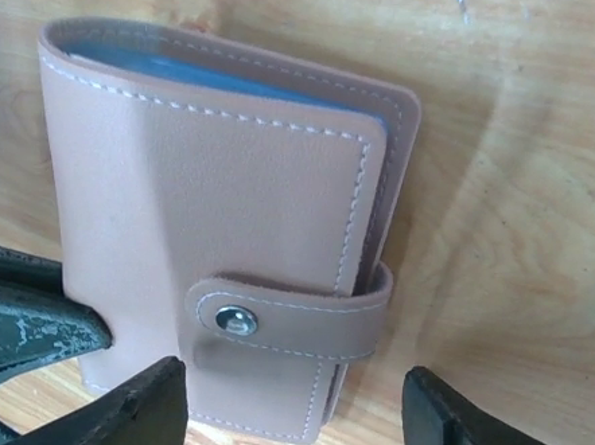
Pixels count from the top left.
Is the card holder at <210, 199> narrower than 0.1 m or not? yes
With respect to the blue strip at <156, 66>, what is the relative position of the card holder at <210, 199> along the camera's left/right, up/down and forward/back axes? 0.011 m to the right; 0.027 m down; 0.001 m forward
